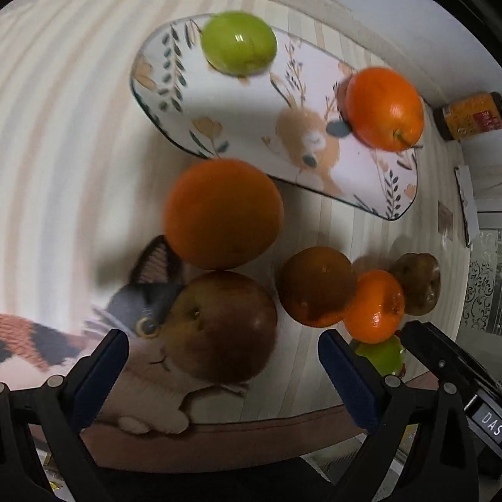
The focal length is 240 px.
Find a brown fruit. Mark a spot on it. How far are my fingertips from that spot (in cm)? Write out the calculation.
Where the fingertips would meet: at (221, 323), depth: about 13.1 cm
Brown fruit: at (219, 328), depth: about 11.1 cm
Forward = object depth - fingertip depth = 11.1 - 13.1 = -2.0 cm
Right of the fingertips: about -0.1 cm
Down from the fingertips: about -0.3 cm
Straight-line distance = sqrt(forward^2 + right^2 + down^2) = sqrt((-2.0)^2 + (-0.1)^2 + (-0.3)^2) = 2.0 cm
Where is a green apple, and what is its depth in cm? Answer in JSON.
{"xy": [384, 356], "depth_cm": 16.0}
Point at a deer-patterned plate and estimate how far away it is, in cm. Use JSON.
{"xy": [273, 119], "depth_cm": 15.4}
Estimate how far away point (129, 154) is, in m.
0.14
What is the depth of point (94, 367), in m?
0.07
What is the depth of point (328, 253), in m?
0.13
